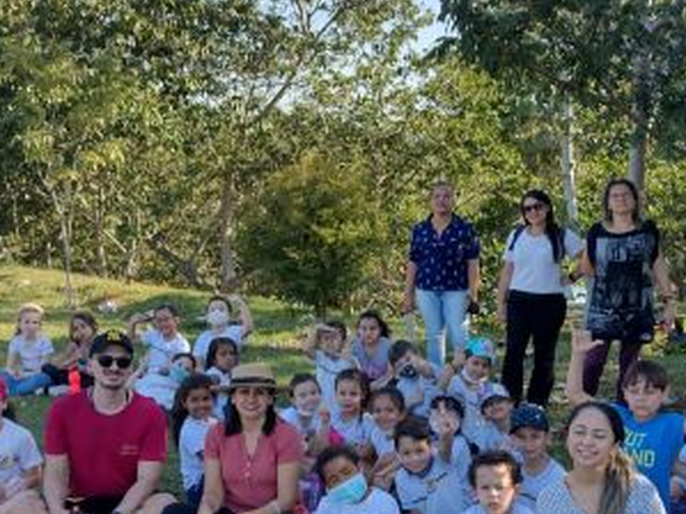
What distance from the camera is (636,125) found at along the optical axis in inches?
330

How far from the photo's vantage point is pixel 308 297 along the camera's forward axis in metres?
13.7

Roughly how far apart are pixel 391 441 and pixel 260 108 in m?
13.1

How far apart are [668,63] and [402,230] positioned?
9.43 metres

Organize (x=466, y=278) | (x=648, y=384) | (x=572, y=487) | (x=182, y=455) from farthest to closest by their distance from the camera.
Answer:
(x=466, y=278), (x=182, y=455), (x=648, y=384), (x=572, y=487)

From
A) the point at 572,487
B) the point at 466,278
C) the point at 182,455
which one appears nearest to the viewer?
the point at 572,487

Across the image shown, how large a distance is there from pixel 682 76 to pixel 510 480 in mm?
4377

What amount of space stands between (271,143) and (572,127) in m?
7.82

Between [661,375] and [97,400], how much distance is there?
2992mm

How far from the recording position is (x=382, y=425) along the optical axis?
6.39 m

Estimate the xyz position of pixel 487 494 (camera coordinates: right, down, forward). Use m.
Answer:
(0.64, 1.05, 4.74)

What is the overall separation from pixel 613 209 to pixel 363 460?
2.37 m

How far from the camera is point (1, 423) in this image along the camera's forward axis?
6.35m

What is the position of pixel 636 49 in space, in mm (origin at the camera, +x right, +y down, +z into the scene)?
(2179, -1535, 8113)

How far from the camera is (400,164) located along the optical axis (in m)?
19.7

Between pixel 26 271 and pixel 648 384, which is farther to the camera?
pixel 26 271

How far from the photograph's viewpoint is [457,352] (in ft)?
25.5

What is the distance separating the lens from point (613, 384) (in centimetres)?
992

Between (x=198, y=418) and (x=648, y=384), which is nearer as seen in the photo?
(x=648, y=384)

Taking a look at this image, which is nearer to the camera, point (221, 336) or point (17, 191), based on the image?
point (221, 336)

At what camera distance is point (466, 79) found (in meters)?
19.2

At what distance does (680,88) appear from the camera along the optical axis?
804 centimetres

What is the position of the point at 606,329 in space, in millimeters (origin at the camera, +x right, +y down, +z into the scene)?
(1749, 479, 7156)
